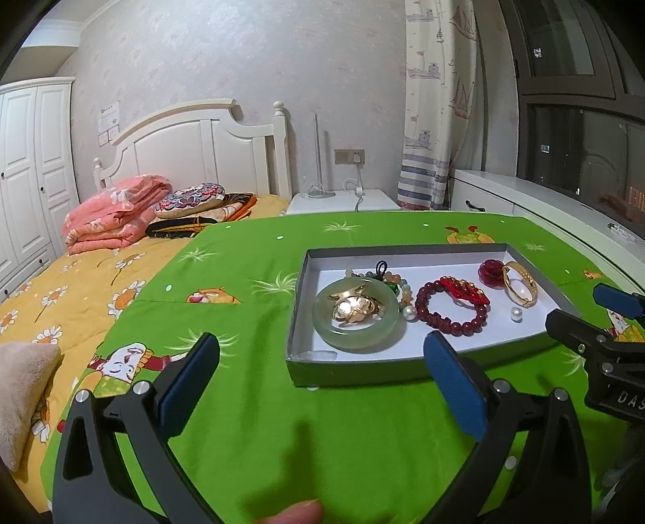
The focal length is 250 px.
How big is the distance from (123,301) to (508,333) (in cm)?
84.6

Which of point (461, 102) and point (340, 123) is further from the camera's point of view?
point (340, 123)

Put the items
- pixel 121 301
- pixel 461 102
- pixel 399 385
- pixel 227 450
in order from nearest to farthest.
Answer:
pixel 227 450, pixel 399 385, pixel 121 301, pixel 461 102

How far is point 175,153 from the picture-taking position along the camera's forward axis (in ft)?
4.108

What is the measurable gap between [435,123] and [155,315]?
1.222m

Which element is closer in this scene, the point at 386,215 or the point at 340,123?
the point at 386,215

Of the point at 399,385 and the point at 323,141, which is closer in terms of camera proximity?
the point at 399,385

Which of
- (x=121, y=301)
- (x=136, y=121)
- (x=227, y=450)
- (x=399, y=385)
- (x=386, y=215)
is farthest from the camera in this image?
(x=136, y=121)

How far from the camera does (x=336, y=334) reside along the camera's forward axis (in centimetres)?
19.3

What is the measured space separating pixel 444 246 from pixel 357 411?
0.767 feet

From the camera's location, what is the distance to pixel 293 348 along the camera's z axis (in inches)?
6.92

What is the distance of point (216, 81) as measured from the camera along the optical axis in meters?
1.090

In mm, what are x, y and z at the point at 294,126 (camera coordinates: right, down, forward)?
(-157, -788, 1252)

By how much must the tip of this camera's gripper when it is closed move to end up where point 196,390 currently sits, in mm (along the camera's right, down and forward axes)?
(-50, 15, -49)

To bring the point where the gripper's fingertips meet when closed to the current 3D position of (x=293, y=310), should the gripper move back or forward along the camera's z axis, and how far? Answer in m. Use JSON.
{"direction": "forward", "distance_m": 0.072}

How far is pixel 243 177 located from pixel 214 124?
0.385 meters

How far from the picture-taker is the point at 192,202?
0.988 metres

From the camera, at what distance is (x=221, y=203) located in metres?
1.163

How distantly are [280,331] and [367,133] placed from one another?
135.9 cm

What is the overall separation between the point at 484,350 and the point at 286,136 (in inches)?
54.94

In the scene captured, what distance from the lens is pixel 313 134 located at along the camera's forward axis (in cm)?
127.4

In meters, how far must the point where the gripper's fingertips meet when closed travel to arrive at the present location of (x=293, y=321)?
0.069

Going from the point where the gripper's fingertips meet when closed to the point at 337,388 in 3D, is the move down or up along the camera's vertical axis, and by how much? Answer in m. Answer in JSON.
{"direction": "down", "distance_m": 0.057}

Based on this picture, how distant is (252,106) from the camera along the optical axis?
1185 millimetres

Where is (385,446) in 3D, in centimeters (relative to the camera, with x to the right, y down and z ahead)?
(4.1, 11.5, 12.4)

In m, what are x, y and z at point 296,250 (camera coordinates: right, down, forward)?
(-0.038, -0.022, 0.375)

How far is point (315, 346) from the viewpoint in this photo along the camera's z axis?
0.205 m
